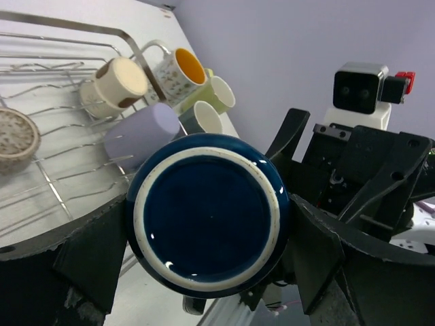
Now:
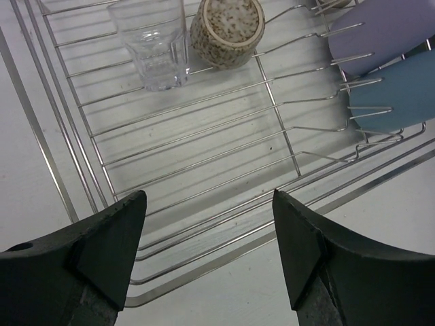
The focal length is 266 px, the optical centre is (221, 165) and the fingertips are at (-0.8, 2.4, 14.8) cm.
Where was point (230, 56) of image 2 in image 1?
[6, 165]
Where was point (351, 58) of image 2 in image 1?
[122, 158]
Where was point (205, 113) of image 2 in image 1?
out of view
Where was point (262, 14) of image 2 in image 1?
[36, 130]
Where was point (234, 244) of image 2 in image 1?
out of view
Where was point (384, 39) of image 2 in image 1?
[139, 145]
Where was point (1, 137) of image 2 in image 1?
out of view
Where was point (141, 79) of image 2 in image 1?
out of view
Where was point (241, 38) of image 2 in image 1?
[16, 150]
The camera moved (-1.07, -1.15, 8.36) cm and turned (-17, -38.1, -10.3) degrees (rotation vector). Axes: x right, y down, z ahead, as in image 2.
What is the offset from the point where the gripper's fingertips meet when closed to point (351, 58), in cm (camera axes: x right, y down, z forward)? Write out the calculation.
Same point in image 1: (122, 158)
Lens distortion: small, but the point shifts too little to triangulate reliably
Estimated depth: about 30.2 cm
Right of the camera: about 15.0 cm
Down from the camera: about -12.3 cm
From the fingertips = (right, down, depth) - fingertips = (15.0, -12.3, 30.2) - (-0.8, 2.4, 14.8) = (15.8, -14.7, 15.4) cm
Would closing now pinch that exact spot? no
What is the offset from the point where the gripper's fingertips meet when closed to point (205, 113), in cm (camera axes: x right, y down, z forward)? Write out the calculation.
Same point in image 1: out of view, so can't triangulate
Estimated depth: about 30.7 cm
Right of the camera = (x - centre x) * depth / focal length = (205 - 221) * 30.7 / 266 = -1.8 cm
Down from the camera = (y - centre y) * depth / focal length = (113 - 165) * 30.7 / 266 = -6.0 cm
From the fingertips = (right, down, depth) - fingertips = (-1.8, -6.0, 30.7) - (-0.8, 2.4, 14.8) = (-1.0, -8.4, 15.9) cm
Would closing now pinch that exact spot? no
